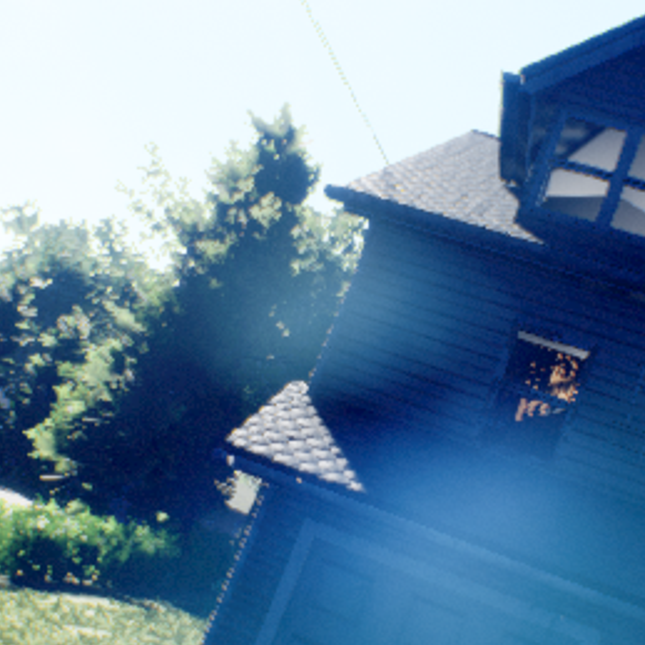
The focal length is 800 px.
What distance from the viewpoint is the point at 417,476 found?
8239mm

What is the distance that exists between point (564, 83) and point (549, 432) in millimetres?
4805

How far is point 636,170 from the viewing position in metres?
12.5

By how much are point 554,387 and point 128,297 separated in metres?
70.6

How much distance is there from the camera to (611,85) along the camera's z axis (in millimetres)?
10436

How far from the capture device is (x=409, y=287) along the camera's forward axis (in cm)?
983

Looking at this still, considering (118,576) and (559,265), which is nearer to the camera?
(559,265)

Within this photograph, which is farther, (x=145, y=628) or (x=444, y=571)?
(x=145, y=628)

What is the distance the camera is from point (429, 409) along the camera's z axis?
9.25 metres

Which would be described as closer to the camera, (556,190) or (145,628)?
(556,190)

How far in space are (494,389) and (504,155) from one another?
397 centimetres

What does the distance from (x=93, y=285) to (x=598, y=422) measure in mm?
73122

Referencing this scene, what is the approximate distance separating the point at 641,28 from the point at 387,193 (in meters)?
3.70

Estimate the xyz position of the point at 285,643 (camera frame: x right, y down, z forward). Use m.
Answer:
(-0.40, 3.65, 8.72)

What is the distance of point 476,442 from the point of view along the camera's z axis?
29.5 ft

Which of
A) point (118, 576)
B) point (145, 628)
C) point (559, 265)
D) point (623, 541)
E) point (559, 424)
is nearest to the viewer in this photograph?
point (623, 541)

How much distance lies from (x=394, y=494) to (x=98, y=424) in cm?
3504

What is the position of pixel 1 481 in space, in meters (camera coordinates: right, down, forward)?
(-19.43, 10.01, 49.61)

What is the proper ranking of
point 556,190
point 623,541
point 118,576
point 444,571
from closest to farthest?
point 623,541 → point 444,571 → point 556,190 → point 118,576

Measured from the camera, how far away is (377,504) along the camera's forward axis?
25.6 feet

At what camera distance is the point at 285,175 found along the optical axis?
43940 mm

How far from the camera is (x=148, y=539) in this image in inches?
1066

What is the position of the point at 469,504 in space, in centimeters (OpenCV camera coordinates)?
(153, 189, 792)
